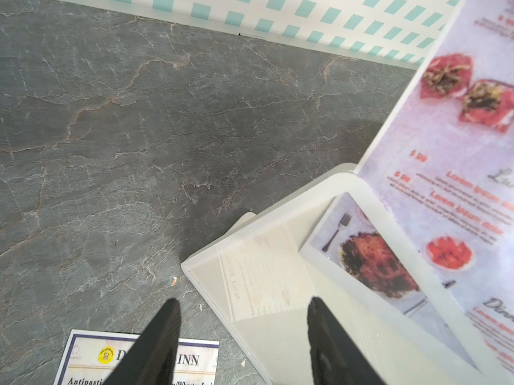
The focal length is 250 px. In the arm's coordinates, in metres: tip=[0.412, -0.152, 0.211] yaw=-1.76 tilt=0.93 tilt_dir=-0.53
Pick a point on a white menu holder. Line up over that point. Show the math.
White menu holder: pixel (265, 323)
Where the gripper would land: (166, 292)
Gap right in the picture ≈ 0.073 m
Gap up in the picture ≈ -0.022 m
Picture right, in the arm's axes = (cos(yaw), sin(yaw)) = (cos(-1.76), sin(-1.76)) = (-0.188, -0.982)
Picture up, in the arm's axes = (-sin(yaw), cos(yaw)) = (0.982, -0.188)
Move = gap right · picture right + gap up · picture up = 0.073 · (-0.188, -0.982) + (-0.022) · (0.982, -0.188) = (-0.035, -0.068) m
Target = tip + move = (0.412, -0.152) + (-0.035, -0.068) = (0.377, -0.220) m
Length of the move = √((-0.035)² + (-0.068)²) = 0.076 m
Lined up to begin with (within 0.02 m)? 0.076 ≥ 0.02, so no
